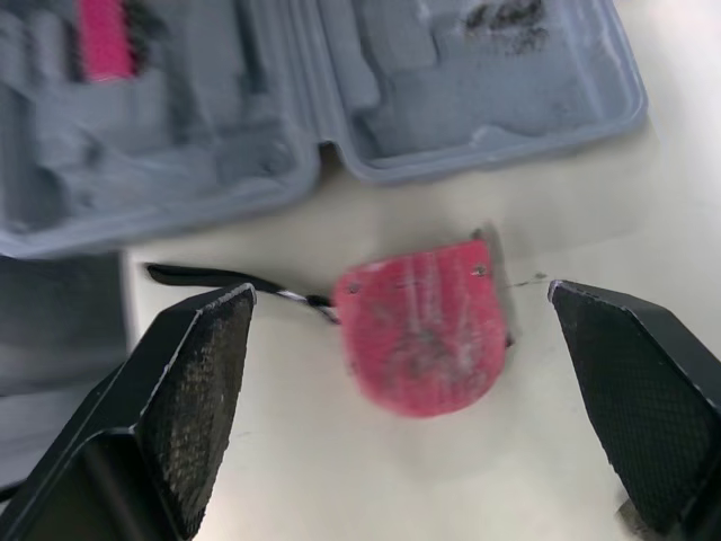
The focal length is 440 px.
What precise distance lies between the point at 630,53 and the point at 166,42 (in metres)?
0.181

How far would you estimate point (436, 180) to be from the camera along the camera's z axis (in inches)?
6.70

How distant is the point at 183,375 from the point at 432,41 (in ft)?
0.529

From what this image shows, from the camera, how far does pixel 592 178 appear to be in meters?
0.173

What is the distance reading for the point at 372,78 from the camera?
0.533ft

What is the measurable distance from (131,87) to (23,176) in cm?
4.9

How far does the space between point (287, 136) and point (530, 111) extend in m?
0.093

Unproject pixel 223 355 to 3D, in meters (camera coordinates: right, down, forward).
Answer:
(-0.025, 0.016, 0.080)

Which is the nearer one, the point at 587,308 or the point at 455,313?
the point at 587,308

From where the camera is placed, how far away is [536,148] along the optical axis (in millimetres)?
160

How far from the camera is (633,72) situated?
0.557 ft

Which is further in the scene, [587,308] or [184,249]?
[184,249]

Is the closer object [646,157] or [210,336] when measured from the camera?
[210,336]

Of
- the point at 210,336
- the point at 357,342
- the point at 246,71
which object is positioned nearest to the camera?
the point at 210,336

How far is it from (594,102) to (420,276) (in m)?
0.101

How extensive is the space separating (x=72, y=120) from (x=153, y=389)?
0.148 m

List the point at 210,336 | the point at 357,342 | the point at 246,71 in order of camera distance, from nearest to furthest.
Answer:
the point at 210,336, the point at 357,342, the point at 246,71

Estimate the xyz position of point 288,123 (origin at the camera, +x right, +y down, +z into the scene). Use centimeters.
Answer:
(-2.7, -5.3, 16.2)

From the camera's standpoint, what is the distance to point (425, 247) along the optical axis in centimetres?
16.4

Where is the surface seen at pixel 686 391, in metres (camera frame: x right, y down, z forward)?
(0.044, 0.017, 0.060)

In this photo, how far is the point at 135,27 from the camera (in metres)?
0.171

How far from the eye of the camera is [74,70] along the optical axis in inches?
6.51

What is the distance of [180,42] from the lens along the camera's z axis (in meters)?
0.168
